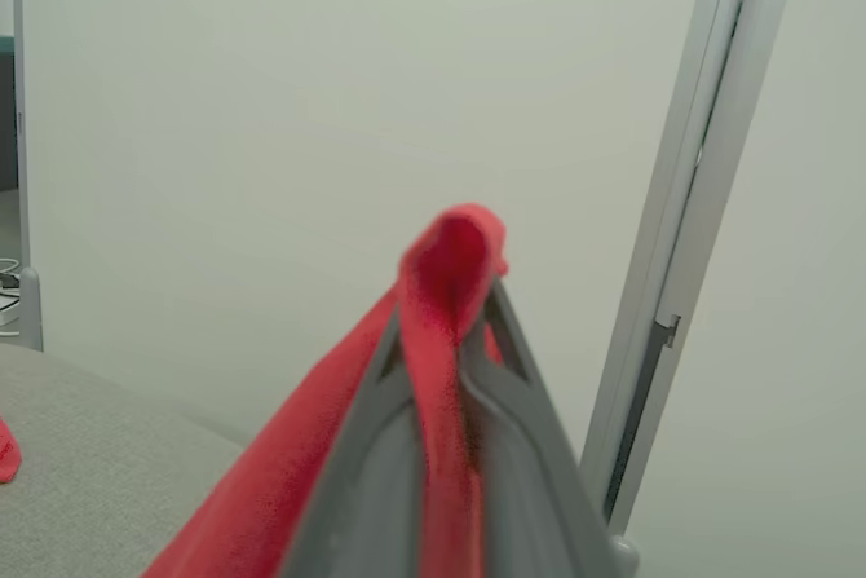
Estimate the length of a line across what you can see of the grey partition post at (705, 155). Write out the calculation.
Real size ≈ 6.6 cm
Endpoints: (662, 144), (737, 164)
Apparent size = √((737 − 662)² + (164 − 144)²) = 78 px
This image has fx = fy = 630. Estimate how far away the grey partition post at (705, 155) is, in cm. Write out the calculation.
Distance from the camera = focal length × real size ÷ apparent size = 630 × 6.6 ÷ 78 = 53.3 cm
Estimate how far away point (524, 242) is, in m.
0.65
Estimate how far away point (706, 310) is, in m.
0.58
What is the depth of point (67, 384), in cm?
59.6
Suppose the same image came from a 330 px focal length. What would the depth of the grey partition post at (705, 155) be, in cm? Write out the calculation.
Distance from the camera = focal length × real size ÷ apparent size = 330 × 6.6 ÷ 78 = 27.9 cm
